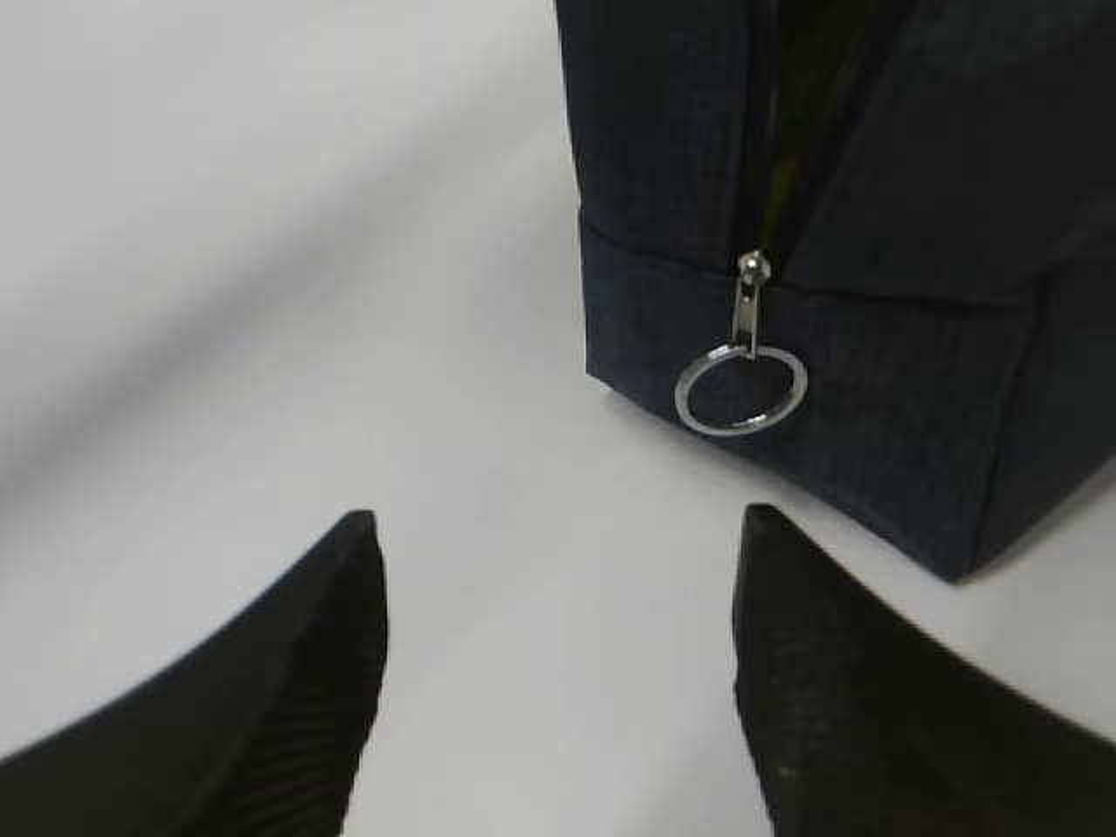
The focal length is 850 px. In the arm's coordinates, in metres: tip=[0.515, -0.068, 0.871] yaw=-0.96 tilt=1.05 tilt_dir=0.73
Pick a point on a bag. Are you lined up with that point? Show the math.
Bag: pixel (850, 199)
Spot straight below the gripper: (638, 750)
Offset right in the image ≈ 0.055 m
Offset up in the image ≈ 0.070 m
Image right, in the arm's axes = (cos(yaw), sin(yaw)) = (cos(-0.96), sin(-0.96)) = (0.574, -0.819)
Image up, in the arm's axes = (-sin(yaw), cos(yaw)) = (0.819, 0.574)
Move = offset right × image right + offset up × image up = 0.055 × (0.574, -0.819) + 0.070 × (0.819, 0.574) = (0.089, -0.005) m
Target = tip + move = (0.515, -0.068) + (0.089, -0.005) = (0.604, -0.073) m
Distance to move = √(0.089² + (-0.005)²) = 0.089 m
Lined up (within 0.02 m)? 0.089 ≥ 0.02, so no
